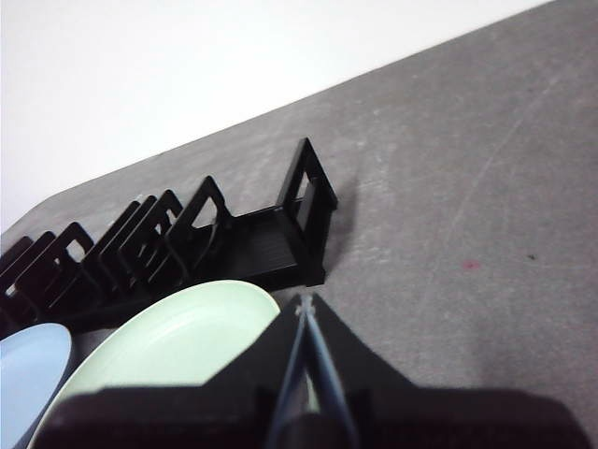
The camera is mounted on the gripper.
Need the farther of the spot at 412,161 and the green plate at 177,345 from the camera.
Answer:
The spot at 412,161.
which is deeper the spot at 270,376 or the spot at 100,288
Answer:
The spot at 100,288.
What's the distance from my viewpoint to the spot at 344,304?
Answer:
30.9 cm.
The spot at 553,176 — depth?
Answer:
32.0 cm.
